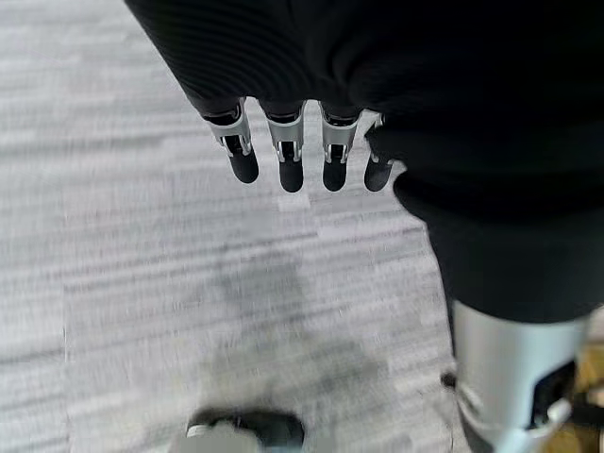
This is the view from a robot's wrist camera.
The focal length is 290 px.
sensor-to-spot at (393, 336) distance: 54.2 cm
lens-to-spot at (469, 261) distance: 6.8 cm
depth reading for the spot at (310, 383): 49.8 cm
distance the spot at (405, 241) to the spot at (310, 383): 32.8 cm
